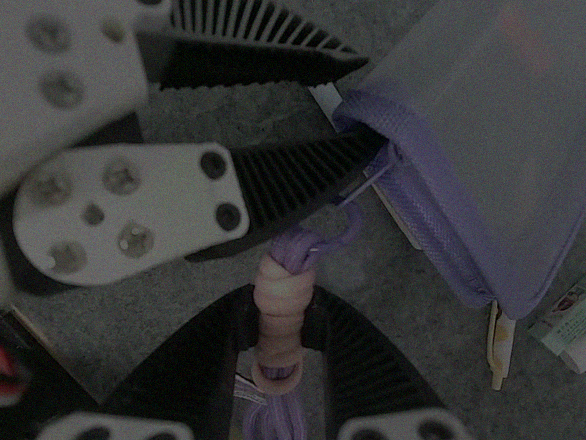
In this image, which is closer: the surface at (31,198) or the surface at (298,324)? Looks like the surface at (31,198).
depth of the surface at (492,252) Approximately 6.0 in.
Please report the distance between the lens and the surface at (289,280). It's 4.5 in away.
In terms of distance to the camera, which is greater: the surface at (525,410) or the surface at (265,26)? the surface at (525,410)
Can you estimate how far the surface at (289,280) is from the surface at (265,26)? My estimate is 2.7 in.
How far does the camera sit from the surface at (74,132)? It's about 2.4 in away.
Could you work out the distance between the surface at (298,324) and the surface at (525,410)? Approximately 9.5 in.
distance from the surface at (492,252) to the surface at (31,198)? Approximately 5.6 in.
